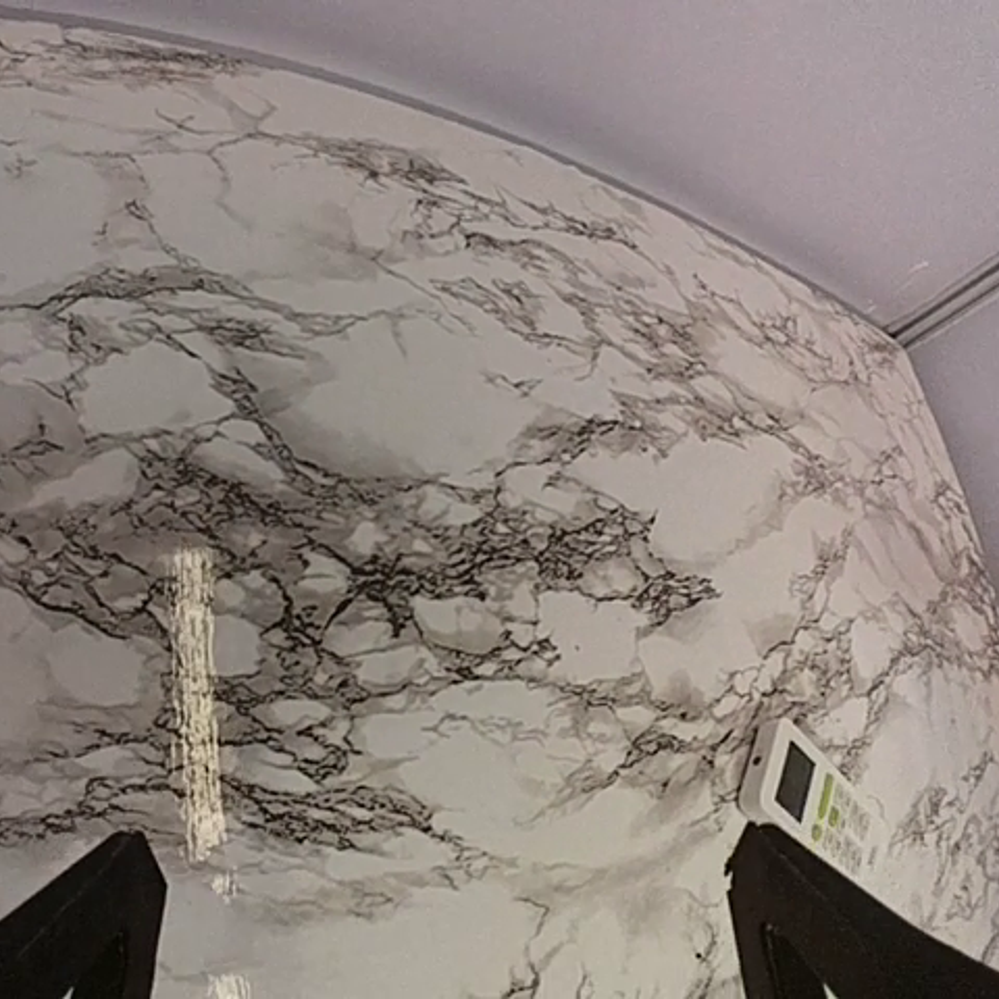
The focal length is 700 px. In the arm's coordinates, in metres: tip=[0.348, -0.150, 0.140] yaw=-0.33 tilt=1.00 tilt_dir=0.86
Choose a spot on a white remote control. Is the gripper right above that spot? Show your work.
White remote control: at (791, 791)
Spot straight below the gripper: (236, 856)
Error right in the picture ≈ 0.265 m
Error up in the picture ≈ 0.018 m
Picture right, in the arm's axes = (cos(yaw), sin(yaw)) = (cos(-0.33), sin(-0.33)) = (0.946, -0.324)
Picture up, in the arm's axes = (-sin(yaw), cos(yaw)) = (0.324, 0.946)
Move = error right × picture right + error up × picture up = 0.265 × (0.946, -0.324) + 0.018 × (0.324, 0.946) = (0.257, -0.069) m
New position = tip + move = (0.348, -0.150) + (0.257, -0.069) = (0.605, -0.219) m
Distance to move = √(0.257² + (-0.069)²) = 0.266 m
Lined up (within 0.02 m)? 0.266 ≥ 0.02, so no
